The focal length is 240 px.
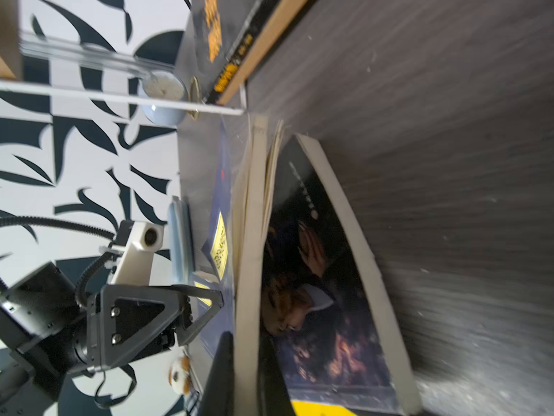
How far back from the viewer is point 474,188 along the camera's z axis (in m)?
0.10

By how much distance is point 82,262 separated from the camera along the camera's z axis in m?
0.54

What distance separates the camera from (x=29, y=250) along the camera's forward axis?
49.0 centimetres

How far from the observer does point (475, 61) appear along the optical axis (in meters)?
0.10

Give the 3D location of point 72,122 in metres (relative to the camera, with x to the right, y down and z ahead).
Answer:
(-0.509, -0.199, 0.547)

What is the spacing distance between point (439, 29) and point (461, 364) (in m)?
0.13

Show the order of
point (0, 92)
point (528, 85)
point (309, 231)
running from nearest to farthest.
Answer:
point (528, 85), point (309, 231), point (0, 92)

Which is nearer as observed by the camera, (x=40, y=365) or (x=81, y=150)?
(x=40, y=365)

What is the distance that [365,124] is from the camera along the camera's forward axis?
0.14m

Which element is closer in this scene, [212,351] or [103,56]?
[212,351]

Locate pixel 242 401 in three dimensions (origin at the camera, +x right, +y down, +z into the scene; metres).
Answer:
(-0.010, 0.053, 0.069)

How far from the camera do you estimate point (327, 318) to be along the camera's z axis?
14.8 centimetres

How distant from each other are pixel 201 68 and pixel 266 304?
0.709ft

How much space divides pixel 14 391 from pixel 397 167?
37.9 cm

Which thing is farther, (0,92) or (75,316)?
(0,92)

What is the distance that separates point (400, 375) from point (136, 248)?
26.0 centimetres

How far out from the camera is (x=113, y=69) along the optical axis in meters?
0.60

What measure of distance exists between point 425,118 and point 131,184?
0.68 metres

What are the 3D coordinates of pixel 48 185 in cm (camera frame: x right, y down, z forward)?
(-54.3, -5.0, 51.4)

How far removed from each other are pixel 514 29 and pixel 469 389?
0.13m

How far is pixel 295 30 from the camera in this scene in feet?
0.63

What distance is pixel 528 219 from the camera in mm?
92

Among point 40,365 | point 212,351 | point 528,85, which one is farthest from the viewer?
point 212,351
